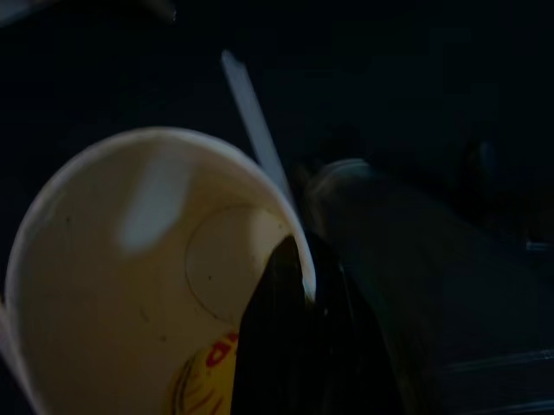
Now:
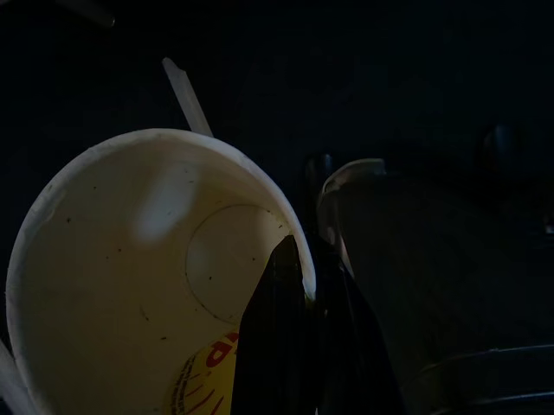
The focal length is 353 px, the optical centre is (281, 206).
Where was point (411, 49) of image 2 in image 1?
[477, 56]
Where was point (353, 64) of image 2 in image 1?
[419, 69]
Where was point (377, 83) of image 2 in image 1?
[442, 88]
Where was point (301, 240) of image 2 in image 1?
on the gripper
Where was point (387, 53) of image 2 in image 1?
[453, 59]
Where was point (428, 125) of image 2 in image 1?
[491, 132]
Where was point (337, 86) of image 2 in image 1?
[401, 89]
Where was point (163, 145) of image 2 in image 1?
on the gripper
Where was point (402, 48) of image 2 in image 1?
[468, 55]
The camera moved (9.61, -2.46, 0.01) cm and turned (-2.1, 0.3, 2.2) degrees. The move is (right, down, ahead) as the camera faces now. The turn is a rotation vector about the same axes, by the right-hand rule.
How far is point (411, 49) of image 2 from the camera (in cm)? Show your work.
Same point in image 1: (477, 56)
Lens distortion: small
With the camera's turn undone = (477, 56) rotated by (2.1, -0.3, -2.2) degrees = (472, 33)
Disparity in x = 472 - 411 = 61 px
Pixels from centre = 472 - 281 = 191 px
Depth = (focal length * move right - pixels from centre * move ahead) / disparity = (353 * 9.61 - 191 * 0.01) / 61 = (3392.33 - 1.91) / 61 = 3390.42 / 61 = 55.6 cm
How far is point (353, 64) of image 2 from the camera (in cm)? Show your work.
Same point in image 1: (419, 69)
Lens distortion: small
With the camera's turn undone = (419, 69) rotated by (2.1, -0.3, -2.2) degrees = (413, 49)
Disparity in x = 413 - 353 = 60 px
Pixels from centre = 413 - 281 = 132 px
Depth = (focal length * move right - pixels from centre * move ahead) / disparity = (353 * 9.61 - 132 * 0.01) / 60 = (3392.33 - 1.32) / 60 = 3391.01 / 60 = 56.5 cm
